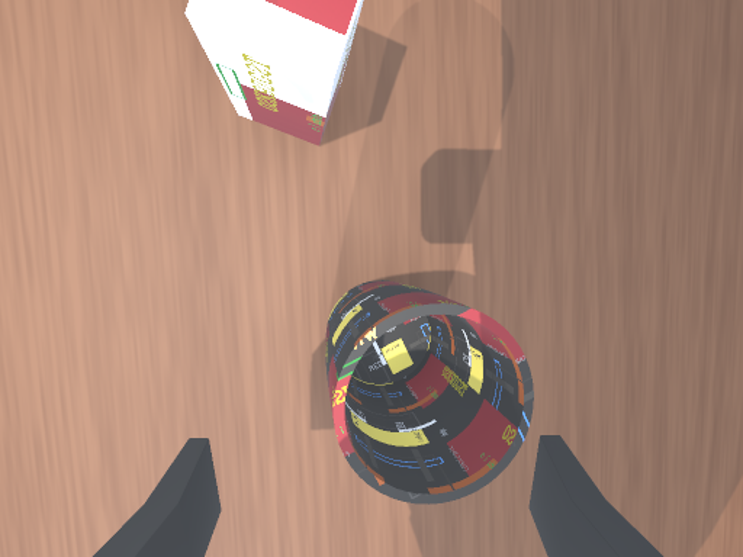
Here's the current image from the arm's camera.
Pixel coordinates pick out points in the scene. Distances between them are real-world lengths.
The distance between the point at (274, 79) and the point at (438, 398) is 17.5cm.
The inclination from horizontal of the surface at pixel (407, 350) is 0 deg.
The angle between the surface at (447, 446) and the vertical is 1 deg.
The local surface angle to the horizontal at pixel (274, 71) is 90 deg.
